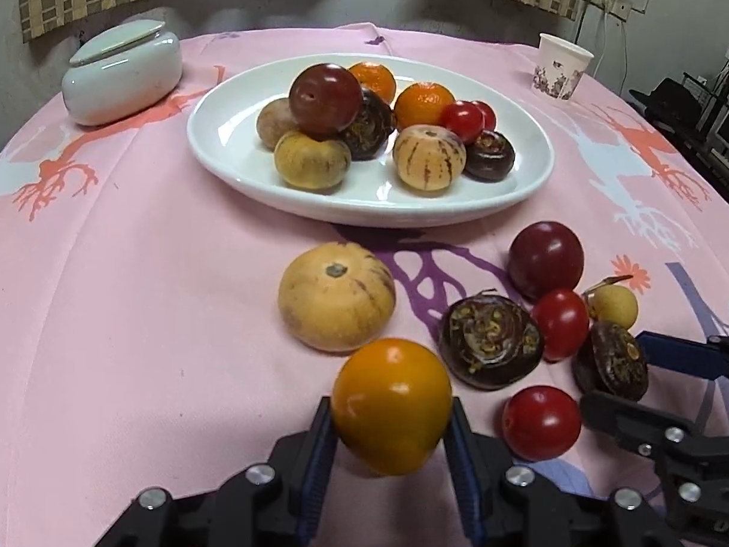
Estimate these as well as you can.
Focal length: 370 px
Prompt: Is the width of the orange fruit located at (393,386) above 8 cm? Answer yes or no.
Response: No

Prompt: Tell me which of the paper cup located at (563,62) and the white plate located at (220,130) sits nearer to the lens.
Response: That would be the white plate.

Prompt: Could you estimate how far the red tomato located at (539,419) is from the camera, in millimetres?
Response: Approximately 121 mm.

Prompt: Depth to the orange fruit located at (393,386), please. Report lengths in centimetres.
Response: That's 9.7 cm.

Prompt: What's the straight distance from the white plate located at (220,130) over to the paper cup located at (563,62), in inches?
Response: roughly 15.2 in

